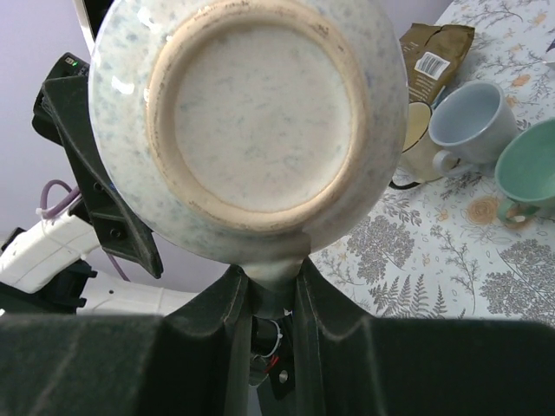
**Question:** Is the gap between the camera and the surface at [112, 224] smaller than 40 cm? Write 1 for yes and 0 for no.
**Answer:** 1

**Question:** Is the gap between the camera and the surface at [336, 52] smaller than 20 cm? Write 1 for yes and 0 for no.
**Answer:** 1

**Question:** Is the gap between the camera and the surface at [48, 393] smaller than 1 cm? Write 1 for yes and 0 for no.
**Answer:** 0

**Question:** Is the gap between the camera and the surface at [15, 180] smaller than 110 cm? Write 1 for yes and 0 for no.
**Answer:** 1

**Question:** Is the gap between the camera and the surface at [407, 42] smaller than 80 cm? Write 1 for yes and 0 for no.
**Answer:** 1

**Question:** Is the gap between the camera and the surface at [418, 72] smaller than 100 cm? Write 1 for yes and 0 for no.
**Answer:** 1

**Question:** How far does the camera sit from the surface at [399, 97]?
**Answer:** Around 8.9 cm

